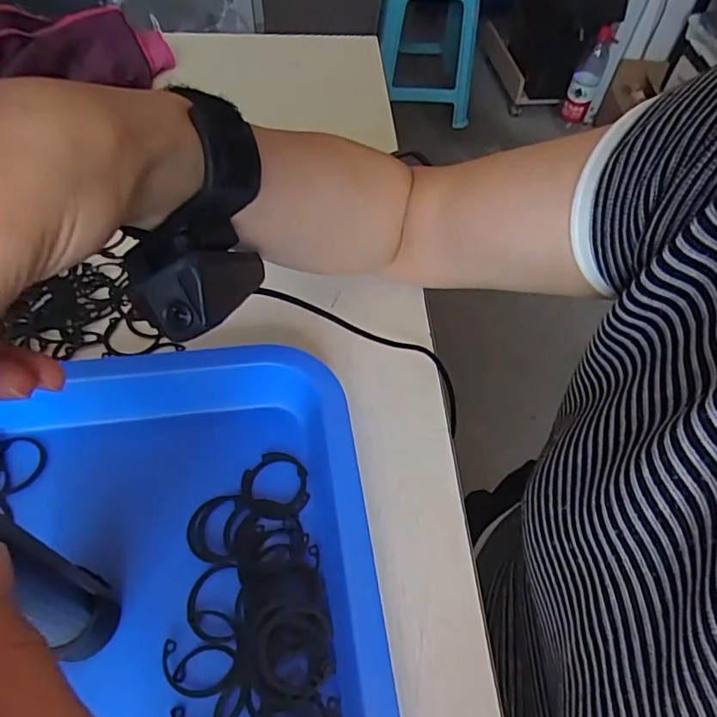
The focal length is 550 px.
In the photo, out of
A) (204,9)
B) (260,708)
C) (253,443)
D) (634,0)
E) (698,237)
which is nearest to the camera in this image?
(698,237)

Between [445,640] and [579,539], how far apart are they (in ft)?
0.286

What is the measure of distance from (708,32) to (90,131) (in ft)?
6.914

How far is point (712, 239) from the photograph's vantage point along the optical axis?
0.660 feet

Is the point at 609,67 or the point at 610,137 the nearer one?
the point at 610,137

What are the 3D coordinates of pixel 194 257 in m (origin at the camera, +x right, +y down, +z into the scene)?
(-0.060, -0.037, 0.201)

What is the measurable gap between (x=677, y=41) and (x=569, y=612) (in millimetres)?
2072

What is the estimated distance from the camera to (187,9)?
0.739m

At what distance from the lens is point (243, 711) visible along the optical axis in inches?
9.61

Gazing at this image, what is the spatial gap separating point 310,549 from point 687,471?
177mm

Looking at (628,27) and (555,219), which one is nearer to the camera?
(555,219)

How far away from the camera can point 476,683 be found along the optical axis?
0.261 m

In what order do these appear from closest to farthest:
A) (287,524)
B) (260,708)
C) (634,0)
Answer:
1. (260,708)
2. (287,524)
3. (634,0)

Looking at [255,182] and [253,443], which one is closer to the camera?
[255,182]

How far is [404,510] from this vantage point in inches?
12.24

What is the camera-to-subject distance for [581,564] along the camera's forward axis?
234 millimetres

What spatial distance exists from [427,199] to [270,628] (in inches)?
9.70

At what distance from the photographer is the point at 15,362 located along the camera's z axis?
0.161m

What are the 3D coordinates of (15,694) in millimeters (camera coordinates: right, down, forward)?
(-70, 69, 112)

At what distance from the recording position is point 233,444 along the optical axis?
32.5cm

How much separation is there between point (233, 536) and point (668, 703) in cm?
20.0

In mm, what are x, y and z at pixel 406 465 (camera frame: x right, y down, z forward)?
(28, 64, 327)

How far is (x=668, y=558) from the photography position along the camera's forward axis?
201 millimetres
